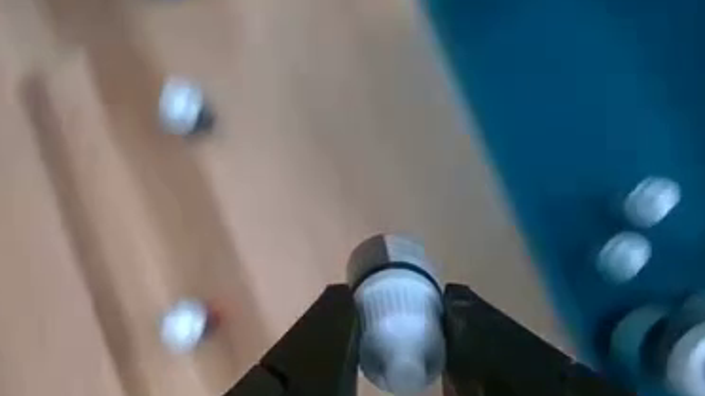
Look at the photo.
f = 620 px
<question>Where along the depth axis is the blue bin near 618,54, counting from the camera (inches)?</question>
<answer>12.7</answer>
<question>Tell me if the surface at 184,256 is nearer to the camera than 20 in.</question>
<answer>yes</answer>
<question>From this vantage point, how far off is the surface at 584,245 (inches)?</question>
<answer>12.3</answer>
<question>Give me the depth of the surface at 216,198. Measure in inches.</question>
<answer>13.3</answer>
